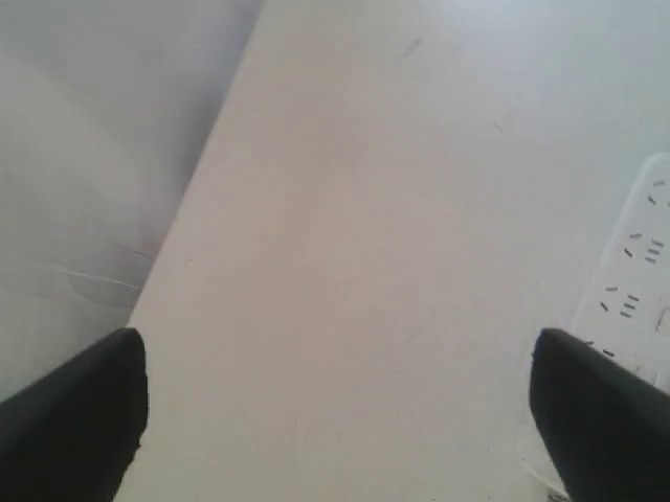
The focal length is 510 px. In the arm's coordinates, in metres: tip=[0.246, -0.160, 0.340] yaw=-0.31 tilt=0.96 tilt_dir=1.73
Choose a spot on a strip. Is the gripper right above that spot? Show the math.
Strip: at (639, 272)
Going straight down, the gripper lands at: (583, 448)
Error right in the image ≈ 0.062 m
Error up in the image ≈ 0.120 m
Image right, in the arm's axes = (cos(yaw), sin(yaw)) = (cos(-0.31), sin(-0.31)) = (0.952, -0.305)
Image up, in the arm's axes = (-sin(yaw), cos(yaw)) = (0.305, 0.952)
Move = error right × image right + error up × image up = 0.062 × (0.952, -0.305) + 0.120 × (0.305, 0.952) = (0.096, 0.095) m
Goal = tip + move = (0.246, -0.160) + (0.096, 0.095) = (0.342, -0.065) m
Length of the move = √(0.096² + 0.095²) = 0.135 m
Lined up (within 0.02 m)? 0.135 ≥ 0.02, so no
